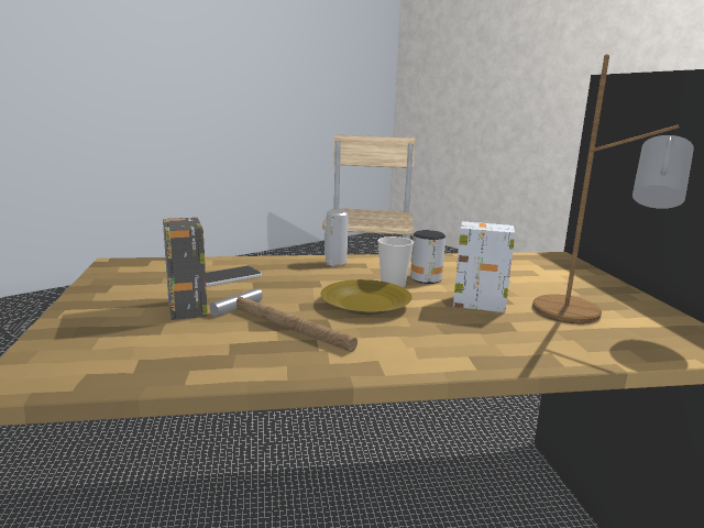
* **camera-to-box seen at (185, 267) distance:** 39 inches
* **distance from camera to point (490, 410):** 76 inches
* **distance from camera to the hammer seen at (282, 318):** 38 inches
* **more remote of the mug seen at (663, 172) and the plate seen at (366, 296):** The plate
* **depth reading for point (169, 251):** 38 inches
